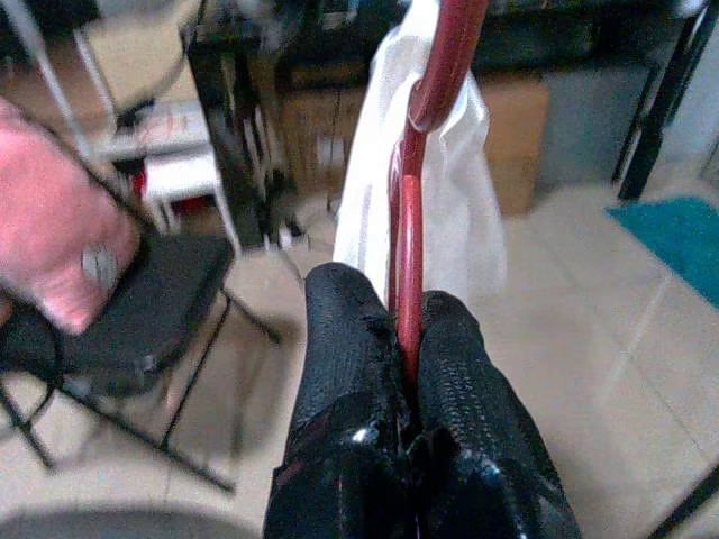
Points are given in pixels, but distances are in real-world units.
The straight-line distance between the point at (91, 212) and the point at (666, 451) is 1176 mm.
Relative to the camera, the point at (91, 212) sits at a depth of 814 mm.
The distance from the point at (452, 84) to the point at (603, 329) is 1188 mm.
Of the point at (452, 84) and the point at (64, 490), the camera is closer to the point at (452, 84).
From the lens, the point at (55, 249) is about 755 mm away.
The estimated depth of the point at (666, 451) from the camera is 872 mm.
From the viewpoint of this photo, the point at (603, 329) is 1096 mm away.
